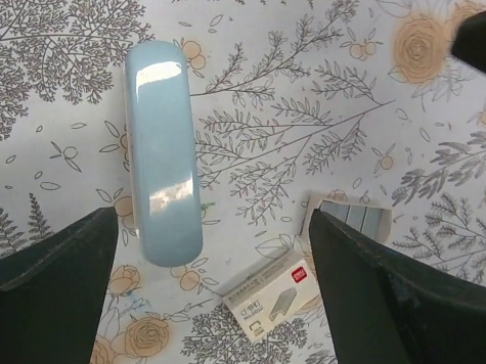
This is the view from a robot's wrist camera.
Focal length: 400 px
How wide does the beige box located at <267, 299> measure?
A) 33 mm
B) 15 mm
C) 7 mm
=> A)
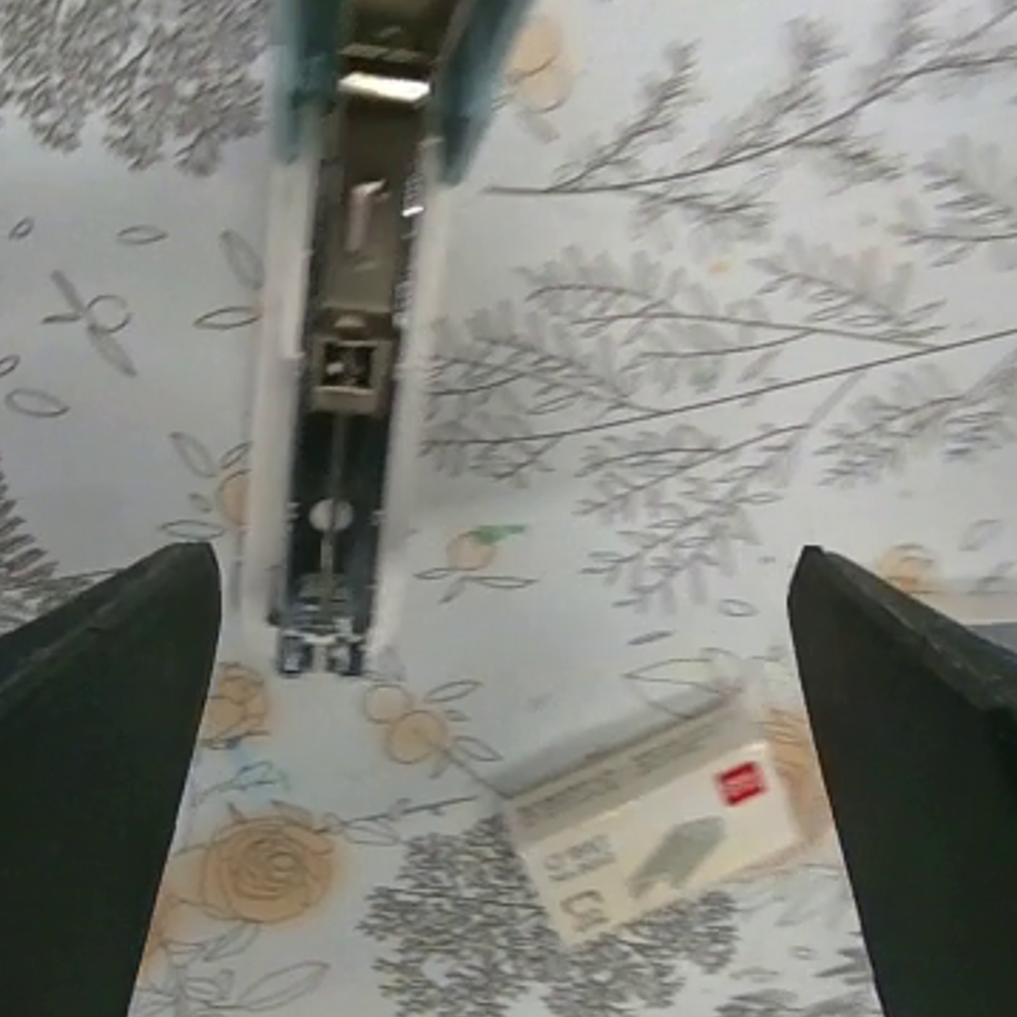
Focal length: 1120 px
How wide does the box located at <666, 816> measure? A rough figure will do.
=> 33 mm
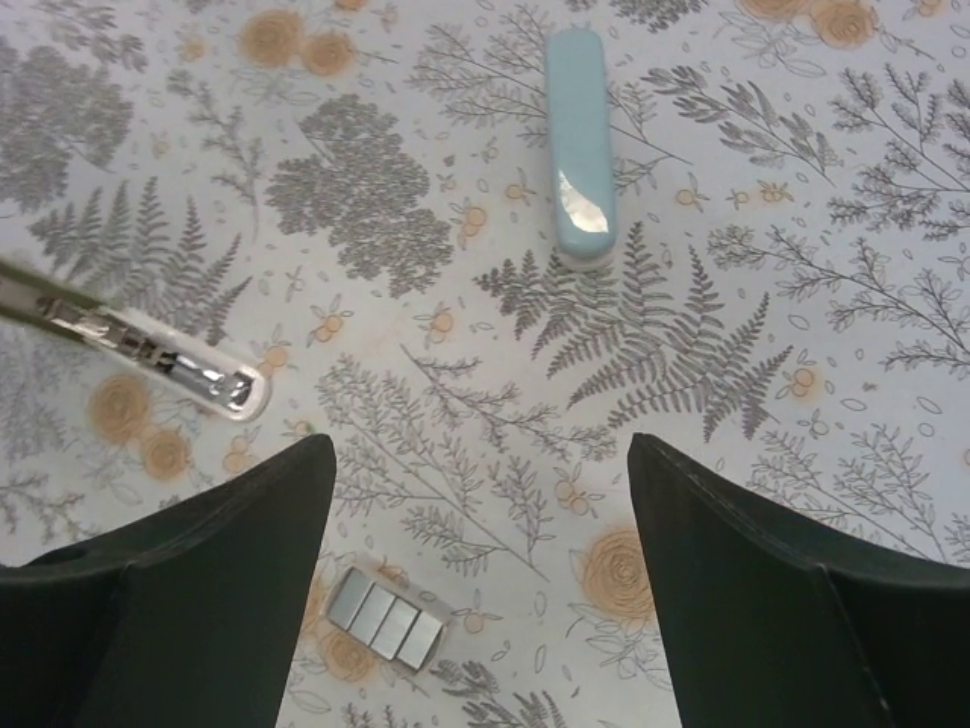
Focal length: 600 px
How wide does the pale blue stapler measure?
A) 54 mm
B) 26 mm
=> B)
